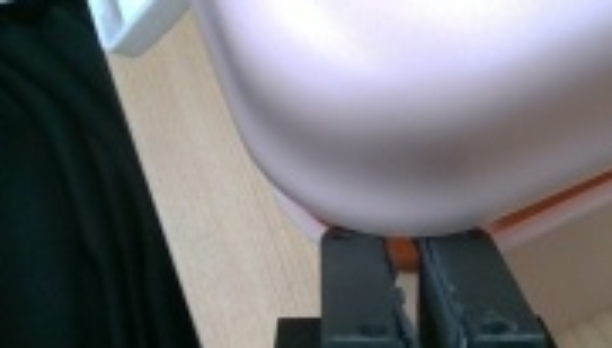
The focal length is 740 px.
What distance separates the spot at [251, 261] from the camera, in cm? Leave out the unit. 25.3
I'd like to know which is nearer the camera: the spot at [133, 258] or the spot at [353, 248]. spot at [353, 248]
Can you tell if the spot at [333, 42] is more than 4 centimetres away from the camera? yes
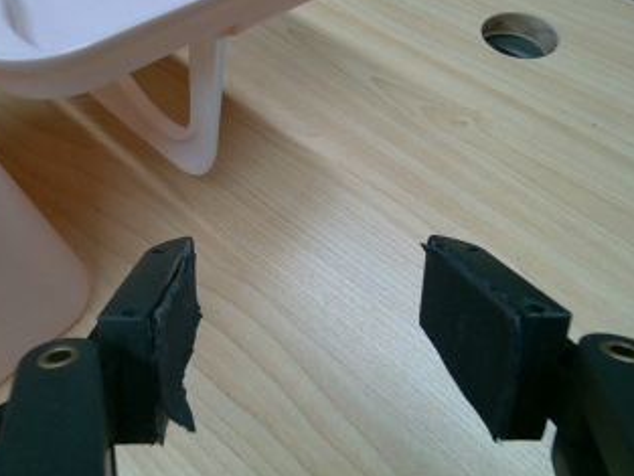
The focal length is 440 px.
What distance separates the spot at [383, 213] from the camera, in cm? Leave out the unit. 23.5
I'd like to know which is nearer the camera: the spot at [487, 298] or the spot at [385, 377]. spot at [487, 298]
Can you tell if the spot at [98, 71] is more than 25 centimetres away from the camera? no
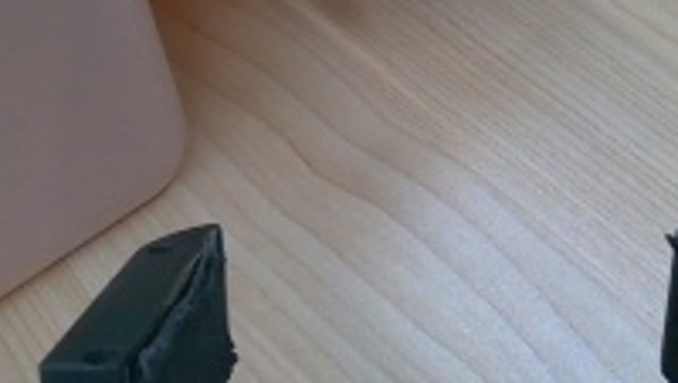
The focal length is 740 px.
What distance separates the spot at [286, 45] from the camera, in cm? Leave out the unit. 23.9
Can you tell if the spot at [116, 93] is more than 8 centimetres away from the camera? yes
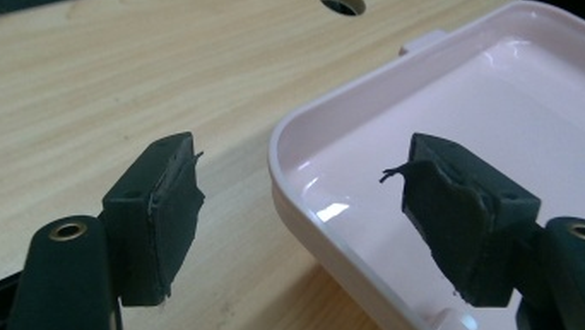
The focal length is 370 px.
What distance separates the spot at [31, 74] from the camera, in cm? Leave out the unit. 22.1
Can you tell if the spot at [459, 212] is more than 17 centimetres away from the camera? no
